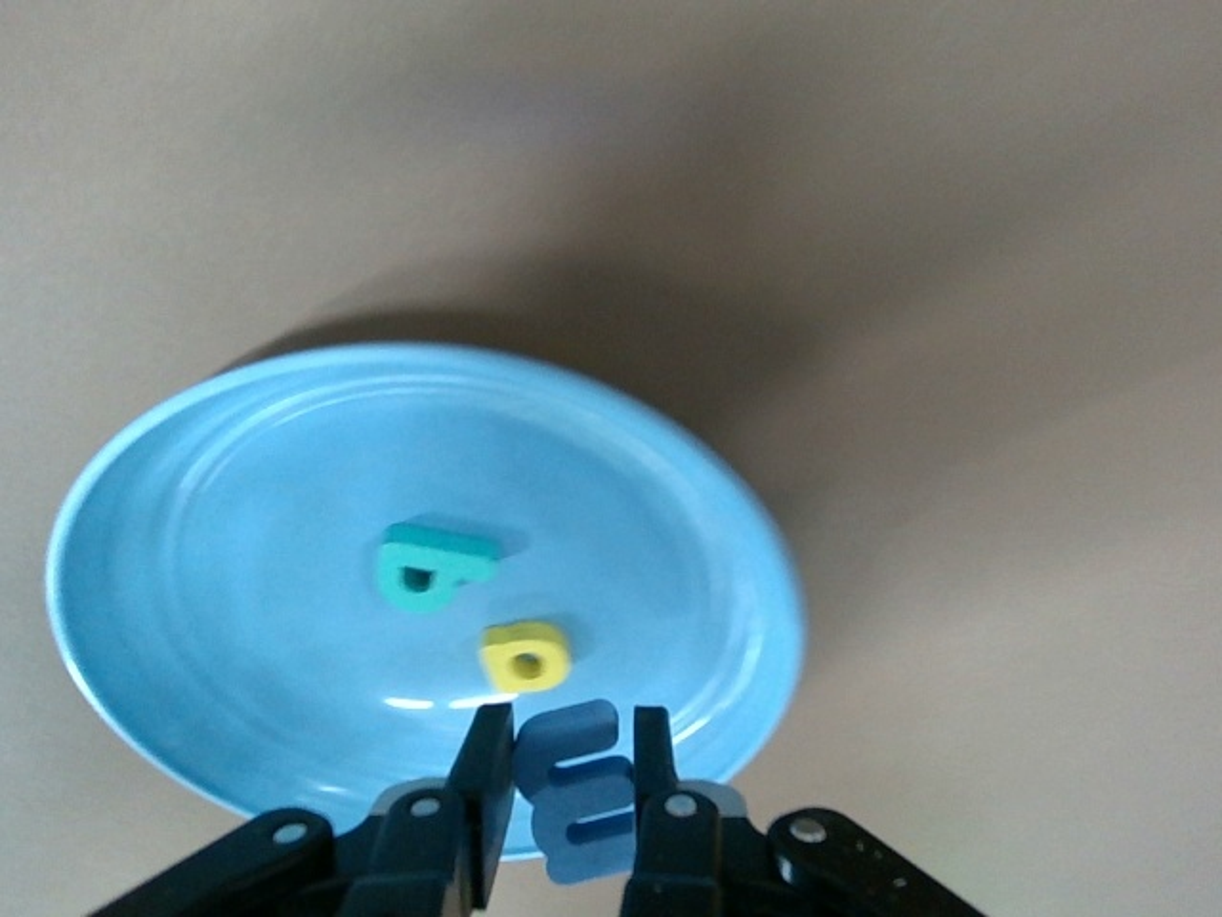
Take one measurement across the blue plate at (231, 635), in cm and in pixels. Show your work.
Real span ≈ 18.1 cm
Opposite edges: (53, 624), (775, 532)
Span in pixels = √((775 - 53)² + (624 - 532)²) = 728 px
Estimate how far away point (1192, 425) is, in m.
0.198
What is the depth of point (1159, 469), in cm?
20.6
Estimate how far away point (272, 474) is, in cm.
18.5
